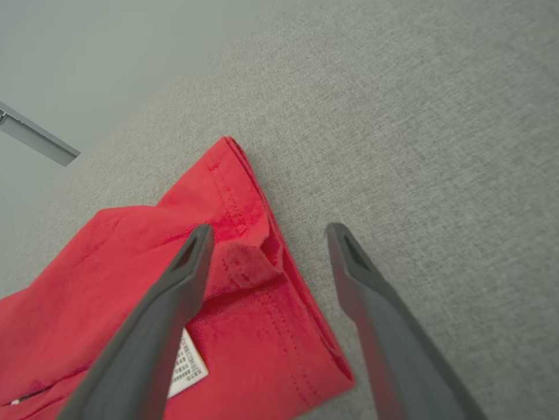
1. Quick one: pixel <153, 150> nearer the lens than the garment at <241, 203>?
no
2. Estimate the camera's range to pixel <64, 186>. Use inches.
about 11.8 inches
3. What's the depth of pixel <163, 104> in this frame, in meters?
about 0.268 meters
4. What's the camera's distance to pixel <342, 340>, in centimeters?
about 10.3 centimeters
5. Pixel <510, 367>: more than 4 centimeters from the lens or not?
yes
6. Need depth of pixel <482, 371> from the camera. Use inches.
about 3.3 inches
